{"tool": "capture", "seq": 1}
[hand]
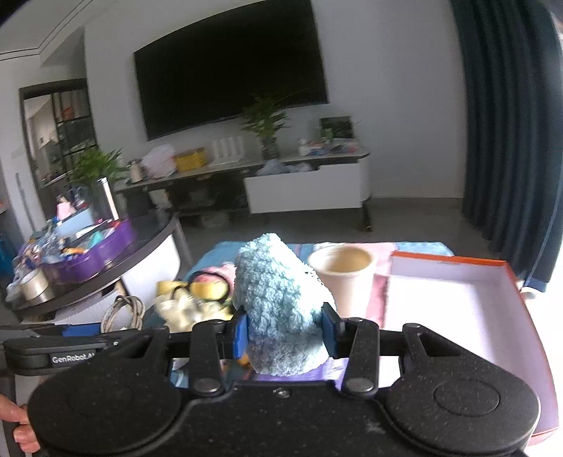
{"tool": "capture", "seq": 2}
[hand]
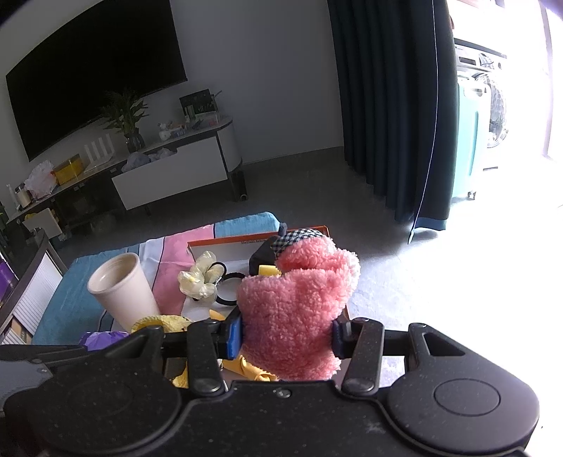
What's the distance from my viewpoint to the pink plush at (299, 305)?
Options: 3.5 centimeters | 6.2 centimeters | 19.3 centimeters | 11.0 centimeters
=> 11.0 centimeters
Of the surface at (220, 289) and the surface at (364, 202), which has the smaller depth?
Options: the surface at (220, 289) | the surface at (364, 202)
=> the surface at (220, 289)
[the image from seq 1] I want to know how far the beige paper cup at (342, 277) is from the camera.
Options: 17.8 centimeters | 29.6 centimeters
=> 29.6 centimeters
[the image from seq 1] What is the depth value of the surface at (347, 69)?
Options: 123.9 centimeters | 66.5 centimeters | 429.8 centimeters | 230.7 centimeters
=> 123.9 centimeters
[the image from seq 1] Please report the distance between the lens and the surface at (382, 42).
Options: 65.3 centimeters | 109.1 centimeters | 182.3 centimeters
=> 109.1 centimeters
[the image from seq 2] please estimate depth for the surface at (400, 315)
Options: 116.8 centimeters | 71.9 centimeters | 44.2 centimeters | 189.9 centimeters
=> 71.9 centimeters
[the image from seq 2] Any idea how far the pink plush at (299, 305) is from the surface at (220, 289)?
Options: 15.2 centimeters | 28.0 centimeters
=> 28.0 centimeters
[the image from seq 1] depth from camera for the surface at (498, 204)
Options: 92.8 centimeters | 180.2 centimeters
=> 92.8 centimeters
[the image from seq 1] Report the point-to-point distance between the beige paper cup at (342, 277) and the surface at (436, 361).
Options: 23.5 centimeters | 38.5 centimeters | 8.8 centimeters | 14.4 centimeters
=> 23.5 centimeters
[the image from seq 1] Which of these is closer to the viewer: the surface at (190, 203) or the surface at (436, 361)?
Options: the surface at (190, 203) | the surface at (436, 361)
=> the surface at (436, 361)
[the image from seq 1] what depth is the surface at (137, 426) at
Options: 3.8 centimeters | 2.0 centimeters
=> 3.8 centimeters
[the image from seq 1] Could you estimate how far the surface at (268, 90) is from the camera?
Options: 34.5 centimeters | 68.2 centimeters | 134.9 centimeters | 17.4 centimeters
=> 134.9 centimeters
